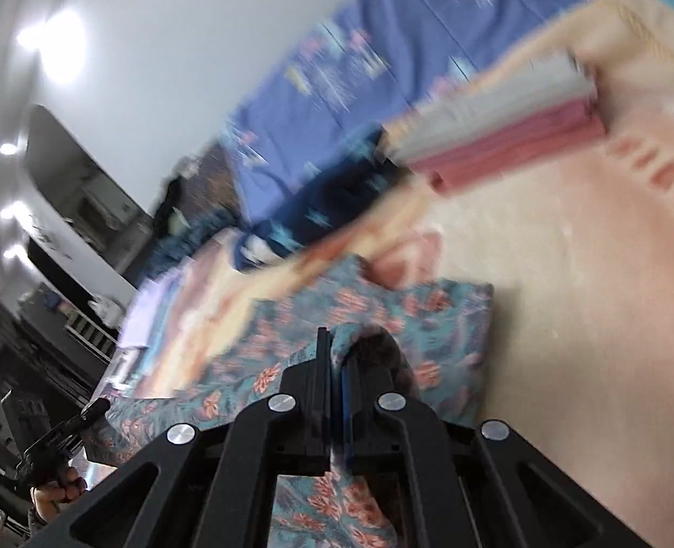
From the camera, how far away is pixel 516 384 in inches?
6.01

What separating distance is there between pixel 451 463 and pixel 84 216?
4512mm

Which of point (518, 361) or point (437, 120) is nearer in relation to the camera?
point (518, 361)

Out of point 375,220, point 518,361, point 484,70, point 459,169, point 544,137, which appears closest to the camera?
point 518,361

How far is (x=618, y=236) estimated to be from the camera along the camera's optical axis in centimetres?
14.2

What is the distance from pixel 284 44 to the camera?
1.061 metres

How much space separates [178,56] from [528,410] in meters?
1.711

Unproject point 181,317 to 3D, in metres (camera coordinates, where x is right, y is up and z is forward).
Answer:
(-0.451, -0.132, 0.887)

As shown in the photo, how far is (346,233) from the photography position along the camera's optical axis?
1.414 ft

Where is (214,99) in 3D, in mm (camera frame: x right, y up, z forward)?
(-567, 789, 1291)

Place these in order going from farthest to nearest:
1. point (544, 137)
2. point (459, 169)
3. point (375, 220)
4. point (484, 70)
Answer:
point (484, 70)
point (375, 220)
point (459, 169)
point (544, 137)

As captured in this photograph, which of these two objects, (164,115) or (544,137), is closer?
(544,137)

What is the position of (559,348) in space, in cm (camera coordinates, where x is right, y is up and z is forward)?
(11.7, -4.2, 14.4)

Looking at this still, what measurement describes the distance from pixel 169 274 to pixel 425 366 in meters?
1.233

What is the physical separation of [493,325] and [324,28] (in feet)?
3.717

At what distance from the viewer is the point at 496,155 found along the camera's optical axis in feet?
0.865

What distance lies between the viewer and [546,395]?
0.135 m

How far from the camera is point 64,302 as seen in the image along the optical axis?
337.3cm

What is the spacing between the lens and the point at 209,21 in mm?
1032

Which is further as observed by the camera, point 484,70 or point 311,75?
point 311,75

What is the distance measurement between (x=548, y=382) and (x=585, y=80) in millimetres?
239

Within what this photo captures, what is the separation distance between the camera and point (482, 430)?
73mm

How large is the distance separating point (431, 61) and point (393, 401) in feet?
3.330
